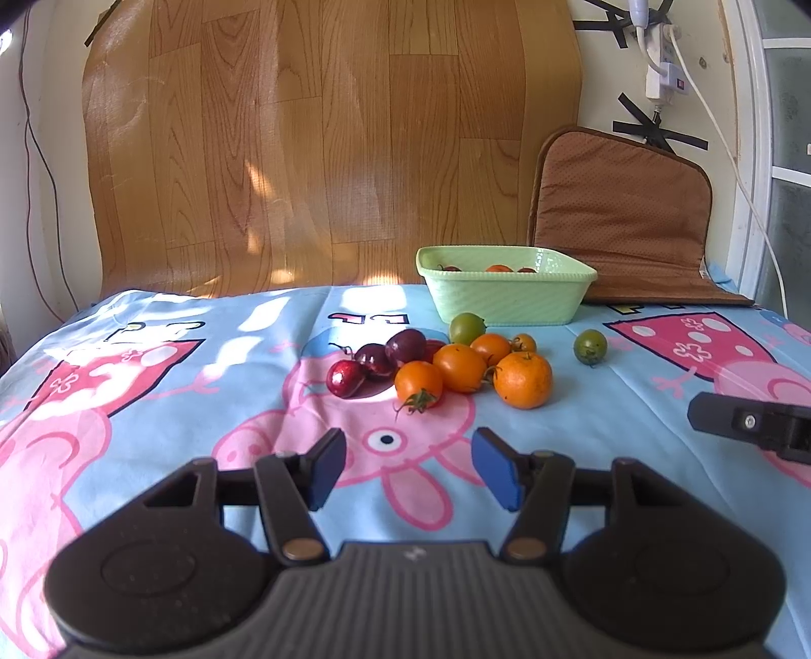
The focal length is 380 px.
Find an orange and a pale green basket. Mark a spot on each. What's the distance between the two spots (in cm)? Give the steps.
Orange: at (522, 378), depth ~ 21.7 cm
Pale green basket: at (547, 296), depth ~ 32.5 cm
Gap in the image plane ~ 8.6 cm
Depth gap = 32.5 - 21.7 = 10.8 cm
Straight-line distance = sqrt(gap in the image plane**2 + depth gap**2) = sqrt(8.6**2 + 10.8**2) = 13.8 cm
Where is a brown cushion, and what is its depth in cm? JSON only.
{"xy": [626, 207], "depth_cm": 48.7}
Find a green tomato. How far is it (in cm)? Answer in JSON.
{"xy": [589, 346], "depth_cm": 26.3}
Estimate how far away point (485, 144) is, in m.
0.450
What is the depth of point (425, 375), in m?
0.224
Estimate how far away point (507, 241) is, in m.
0.528
